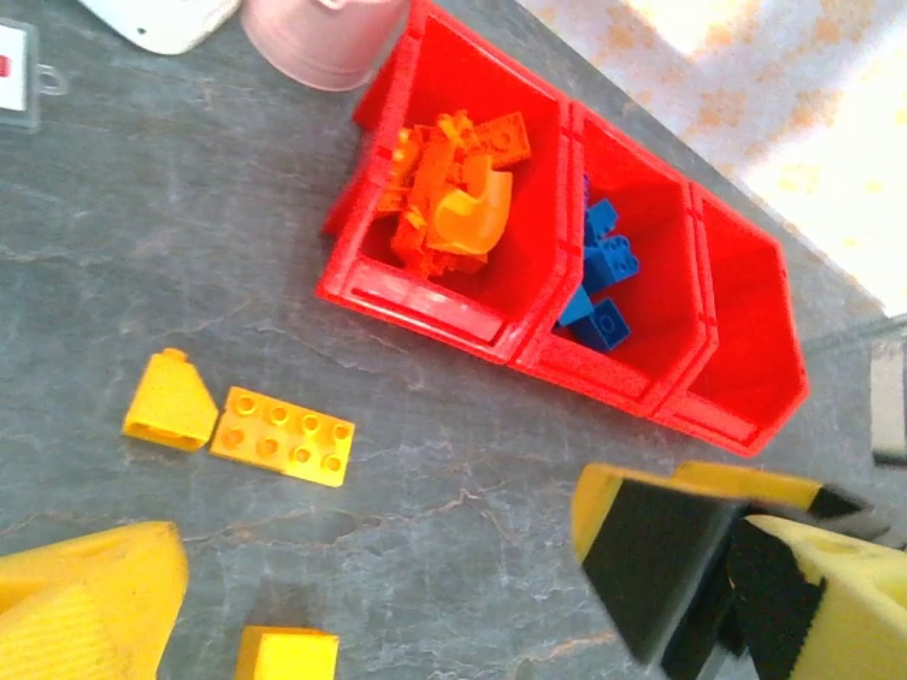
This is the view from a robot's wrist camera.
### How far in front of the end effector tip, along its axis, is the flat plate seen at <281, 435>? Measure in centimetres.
14.8cm

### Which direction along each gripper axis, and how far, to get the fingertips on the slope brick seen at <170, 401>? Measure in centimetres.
Left 11.4cm, down 4.7cm and forward 11.9cm

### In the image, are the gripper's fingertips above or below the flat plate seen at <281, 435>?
Below

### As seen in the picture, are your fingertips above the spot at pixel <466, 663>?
Yes

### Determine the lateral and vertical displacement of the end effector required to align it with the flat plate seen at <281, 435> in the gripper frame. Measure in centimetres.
Left 8.2cm and down 8.4cm

